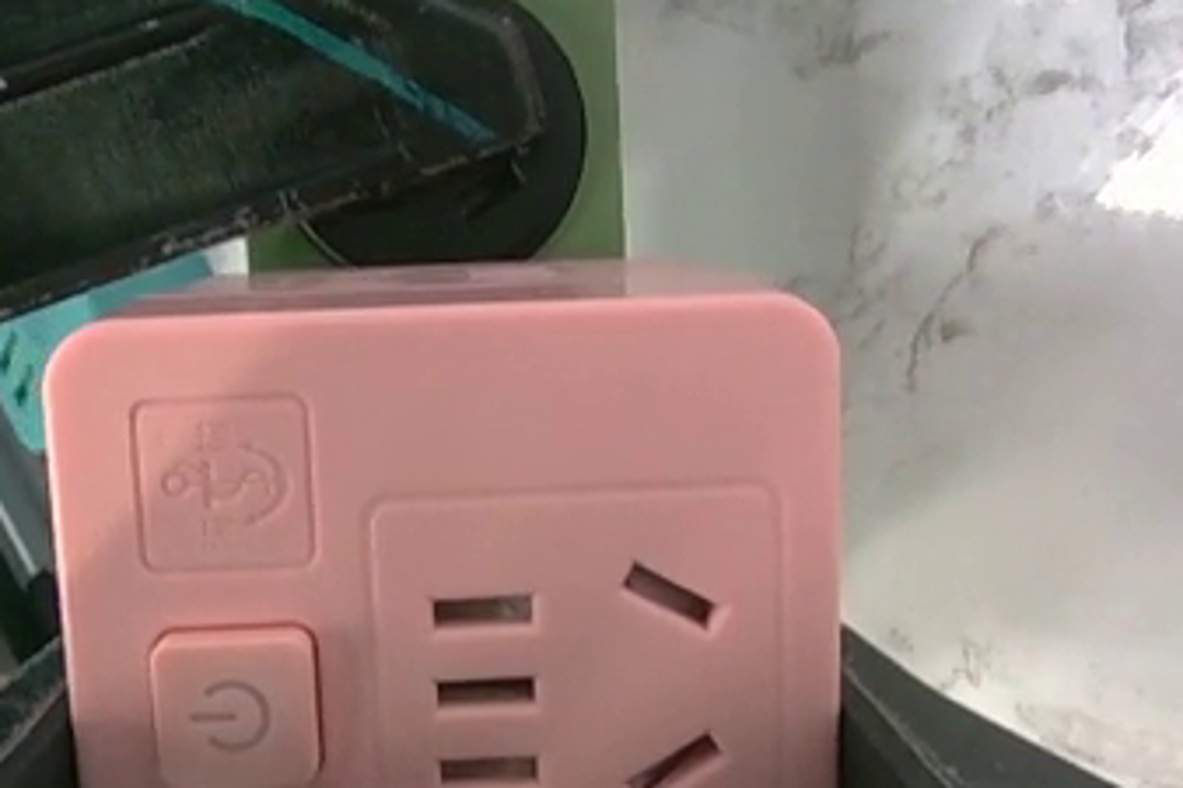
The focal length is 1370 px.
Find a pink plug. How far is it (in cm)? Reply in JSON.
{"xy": [449, 562], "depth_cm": 10.2}
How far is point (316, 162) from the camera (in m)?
0.153
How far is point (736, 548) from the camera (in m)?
0.103
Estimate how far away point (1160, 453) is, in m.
0.163
